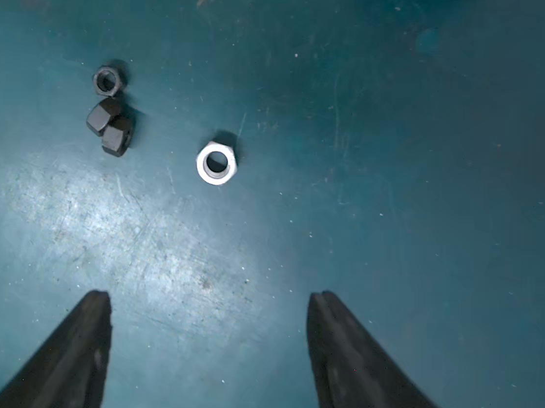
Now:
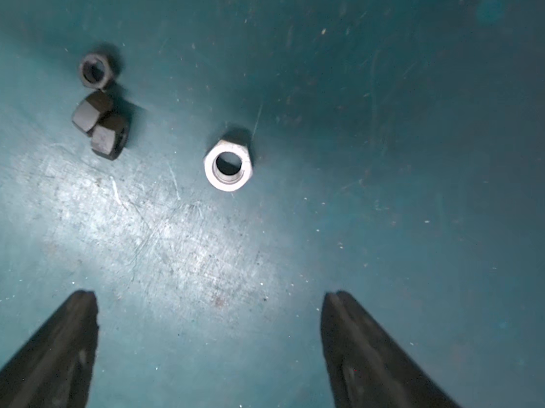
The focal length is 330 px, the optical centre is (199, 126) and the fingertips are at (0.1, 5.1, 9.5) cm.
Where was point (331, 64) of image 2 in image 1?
[302, 81]
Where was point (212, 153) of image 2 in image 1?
[203, 152]
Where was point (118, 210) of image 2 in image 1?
[120, 202]
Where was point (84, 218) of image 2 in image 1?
[90, 209]
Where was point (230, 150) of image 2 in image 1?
[218, 150]
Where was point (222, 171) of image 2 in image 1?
[211, 168]
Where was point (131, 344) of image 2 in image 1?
[127, 324]
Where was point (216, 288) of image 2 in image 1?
[204, 272]
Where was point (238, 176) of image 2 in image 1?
[224, 172]
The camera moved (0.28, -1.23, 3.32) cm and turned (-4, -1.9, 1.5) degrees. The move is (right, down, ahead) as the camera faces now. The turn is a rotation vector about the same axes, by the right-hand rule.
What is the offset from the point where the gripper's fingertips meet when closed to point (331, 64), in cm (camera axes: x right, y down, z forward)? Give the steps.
In image 1: (302, 81)
Lens distortion: small
With the camera's turn undone = (302, 81) rotated by (4, 1.9, -1.5) degrees = (314, 54)
Shift in x = 314 - 331 = -17 px
Pixels from centre = 314 - 199 = 115 px
Depth = (focal length × move right - pixels from centre × move ahead) / shift = (330 × 0.28 - 115 × 3.32) / (-17) = (92.4 - 381.8) / (-17) = -289.4 / (-17) = 17.0 cm
Right of the camera ≈ 6.8 cm
Down from the camera ≈ -3.0 cm
From the fingertips = (right, down, depth) - fingertips = (6.8, -3.0, 17.0) - (0.1, 5.1, 9.5) = (6.7, -8.1, 7.5) cm
Would the fingertips close on that exact spot? no
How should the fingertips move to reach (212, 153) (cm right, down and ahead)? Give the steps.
In image 1: (203, 152)
Lens distortion: small
With the camera's turn undone = (203, 152) rotated by (4, 1.9, -1.5) degrees = (214, 129)
Shift in y = 129 - 153 = -24 px
Pixels from centre = 129 - 126 = 3 px
Depth = (focal length × move down - pixels from centre × move ahead) / shift = (330 × (-1.23) - 3 × 3.32) / (-24) = (-405.9 - 9.96) / (-24) = -415.86 / (-24) = 17.3 cm
Right of the camera = (x - centre x) × depth / focal length = (212 - 199) × 17.3 / 330 = 0.7 cm
Down from the camera = (y - centre y) × depth / focal length = (153 - 126) × 17.3 / 330 = 1.4 cm
From the fingertips = (right, down, depth) - fingertips = (0.7, 1.4, 17.3) - (0.1, 5.1, 9.5) = (0.6, -3.7, 7.8) cm
Would the fingertips close on that exact spot? no
